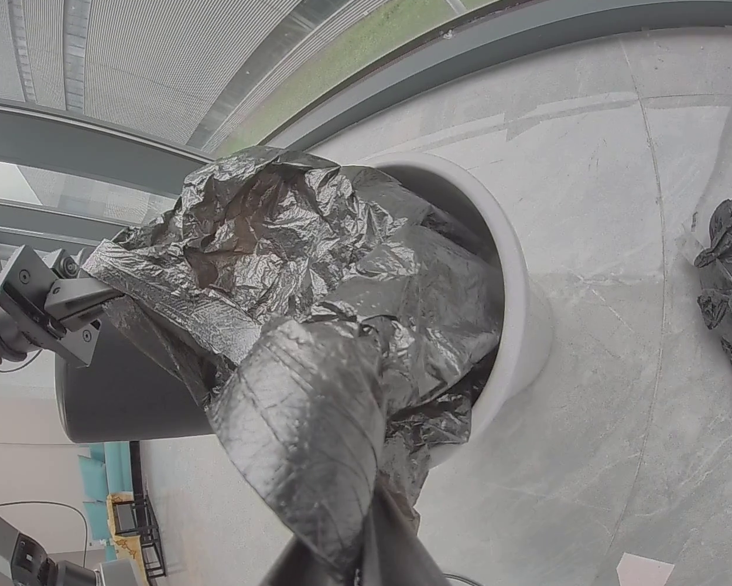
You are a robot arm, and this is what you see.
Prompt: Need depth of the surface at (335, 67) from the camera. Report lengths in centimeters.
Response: approx. 56.2 centimeters

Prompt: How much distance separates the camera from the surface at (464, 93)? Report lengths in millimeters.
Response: approx. 445 millimeters

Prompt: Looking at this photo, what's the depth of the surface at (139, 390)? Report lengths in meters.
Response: approx. 0.352 meters

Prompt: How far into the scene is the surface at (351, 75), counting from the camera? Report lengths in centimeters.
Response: approx. 58.0 centimeters

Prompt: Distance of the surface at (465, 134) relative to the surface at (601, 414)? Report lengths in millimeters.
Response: approx. 424 millimeters

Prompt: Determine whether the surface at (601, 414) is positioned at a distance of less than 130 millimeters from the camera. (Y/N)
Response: N

